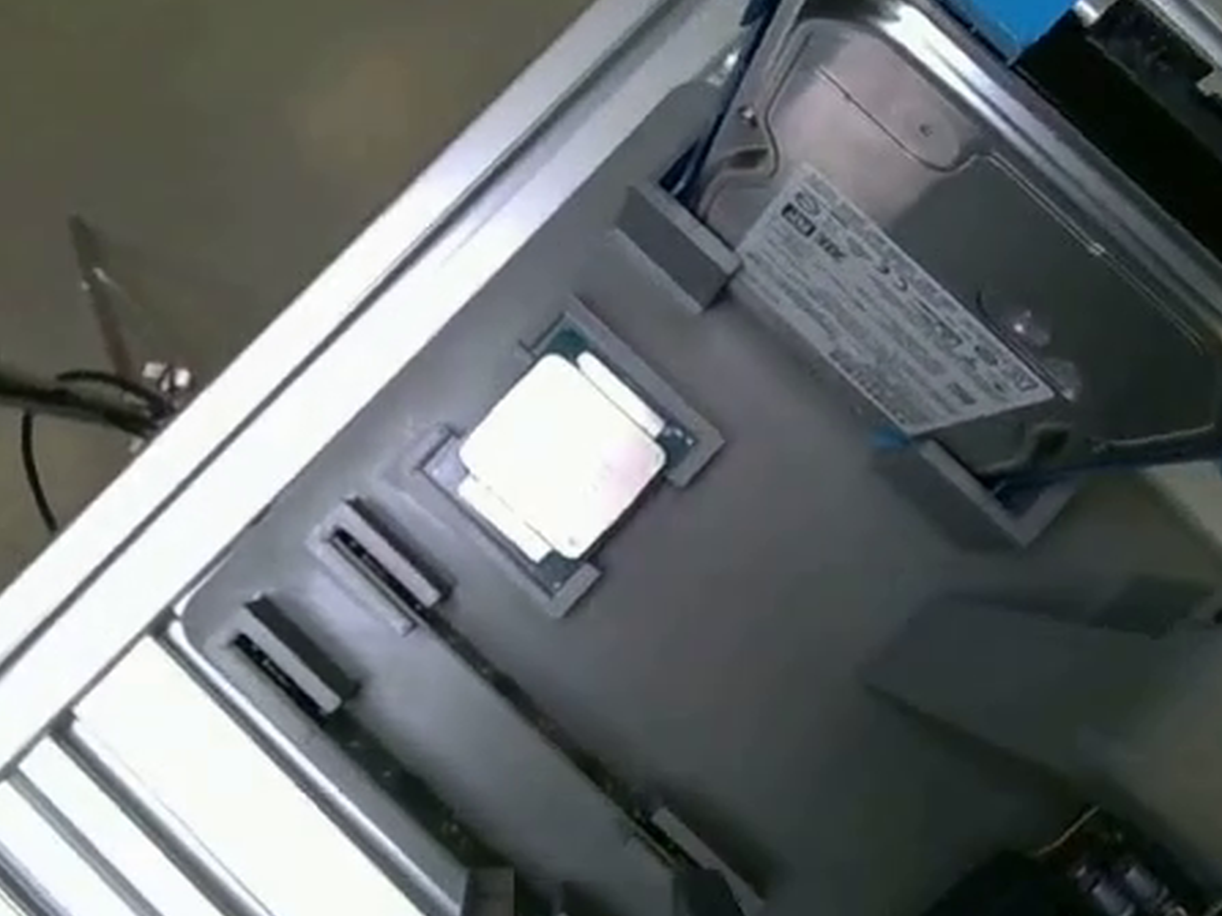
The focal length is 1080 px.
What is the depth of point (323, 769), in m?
0.29
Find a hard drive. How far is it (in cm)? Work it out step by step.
Position in the image: (941, 247)
Edges: (747, 66), (1171, 457)
Span in the image = sqrt((1171 - 747)**2 + (457 - 66)**2) = 577 px
Actual span ~ 9.8 cm
Distance = focal length * actual span / span in the image = 1080 * 9.8 / 577 = 18.3 cm
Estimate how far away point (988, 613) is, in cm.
24.3
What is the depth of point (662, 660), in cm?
28.5
